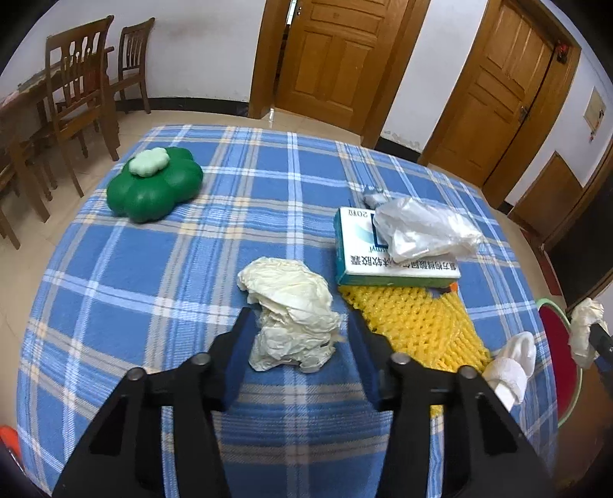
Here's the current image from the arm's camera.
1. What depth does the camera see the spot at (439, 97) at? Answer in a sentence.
The picture puts the spot at (439, 97) at a depth of 44.8 in.
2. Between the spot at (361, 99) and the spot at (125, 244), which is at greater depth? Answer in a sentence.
Measured from the camera, the farther of the spot at (361, 99) and the spot at (125, 244) is the spot at (361, 99).
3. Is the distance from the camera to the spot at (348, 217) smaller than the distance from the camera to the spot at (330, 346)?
Nope.
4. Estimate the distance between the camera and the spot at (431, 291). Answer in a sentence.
The depth at the spot at (431, 291) is 6.1 in.
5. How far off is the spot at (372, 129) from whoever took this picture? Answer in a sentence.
From the viewpoint of this photo, the spot at (372, 129) is 57.8 in away.
